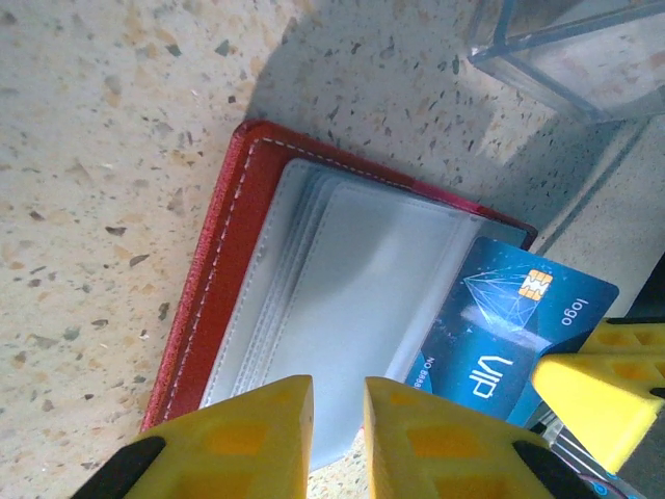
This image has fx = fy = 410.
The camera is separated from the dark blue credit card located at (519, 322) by 15.4 centimetres.
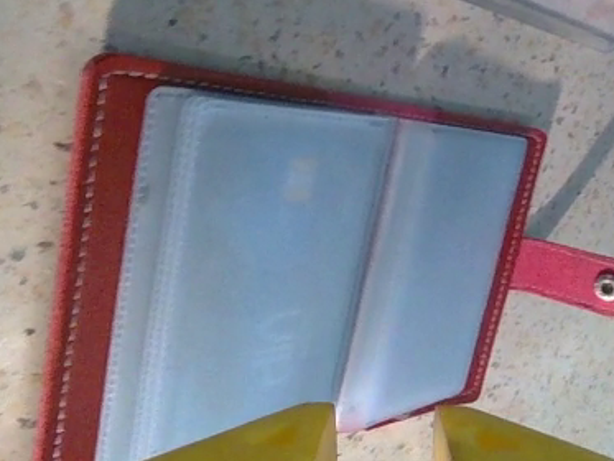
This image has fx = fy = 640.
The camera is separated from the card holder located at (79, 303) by 13.1 centimetres.
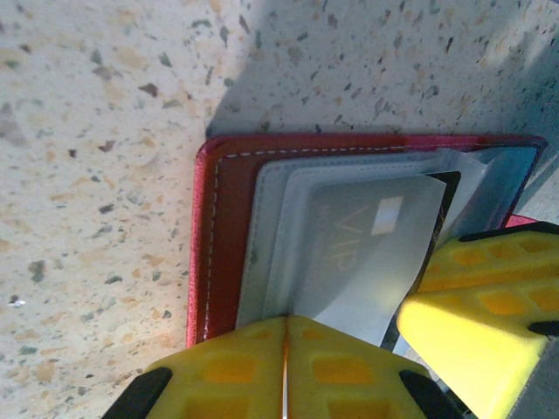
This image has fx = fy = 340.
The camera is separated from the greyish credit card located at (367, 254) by 10.0 centimetres.
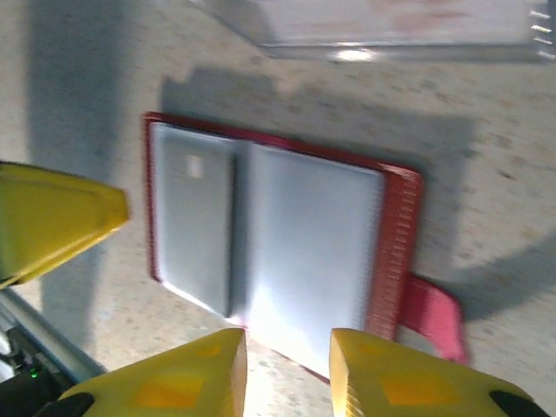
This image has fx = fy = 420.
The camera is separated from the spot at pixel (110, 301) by 32.2 centimetres.
